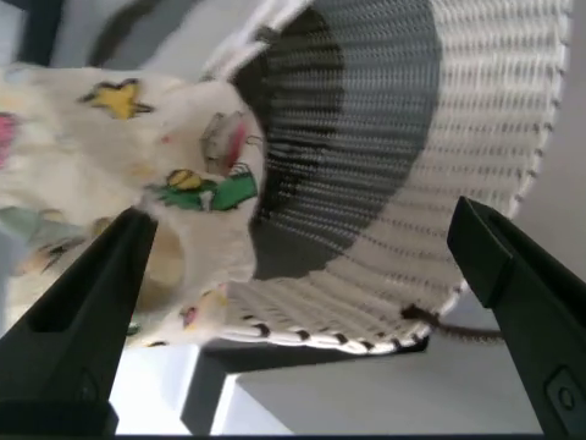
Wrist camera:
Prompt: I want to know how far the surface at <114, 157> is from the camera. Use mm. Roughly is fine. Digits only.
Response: 148

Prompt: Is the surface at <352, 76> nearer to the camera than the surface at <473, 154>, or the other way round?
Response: surface at <473, 154>

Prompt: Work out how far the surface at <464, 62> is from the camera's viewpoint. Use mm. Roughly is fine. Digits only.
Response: 517

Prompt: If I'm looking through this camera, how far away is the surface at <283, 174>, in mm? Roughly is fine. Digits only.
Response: 644

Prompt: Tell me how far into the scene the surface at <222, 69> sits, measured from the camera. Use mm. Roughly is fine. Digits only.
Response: 162

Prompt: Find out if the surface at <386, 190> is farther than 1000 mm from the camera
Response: No

